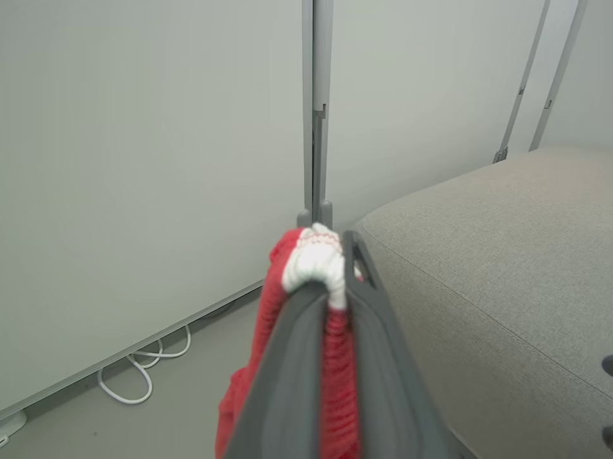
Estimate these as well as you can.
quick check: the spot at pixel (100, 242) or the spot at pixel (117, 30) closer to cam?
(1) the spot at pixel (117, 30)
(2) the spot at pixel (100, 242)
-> (1) the spot at pixel (117, 30)
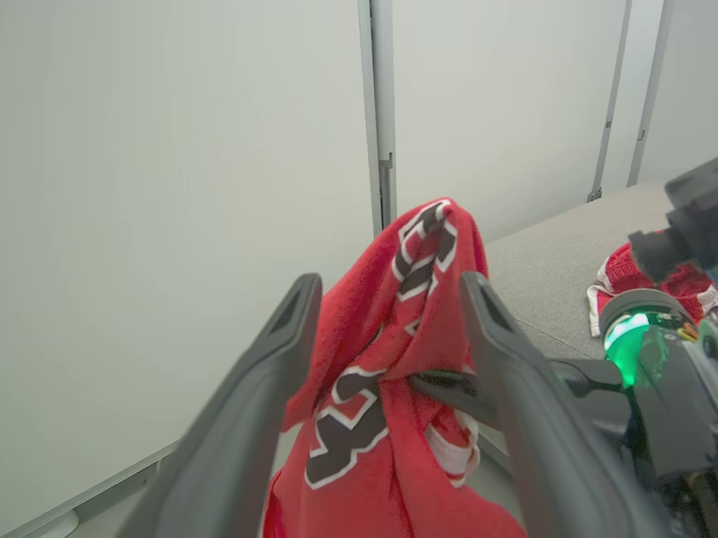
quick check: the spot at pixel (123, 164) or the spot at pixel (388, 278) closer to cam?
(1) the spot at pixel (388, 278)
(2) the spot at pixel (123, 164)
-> (1) the spot at pixel (388, 278)
